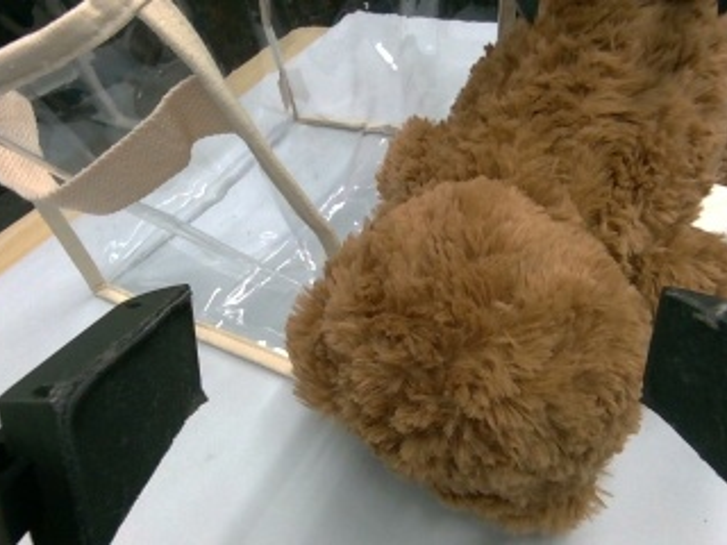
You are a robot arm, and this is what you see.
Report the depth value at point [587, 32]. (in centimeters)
Roughly 19.2 cm.

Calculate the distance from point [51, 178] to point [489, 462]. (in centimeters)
The distance is about 20.8 cm.

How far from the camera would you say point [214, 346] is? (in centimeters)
Roughly 30.5 cm.

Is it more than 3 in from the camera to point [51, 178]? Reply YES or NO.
YES.

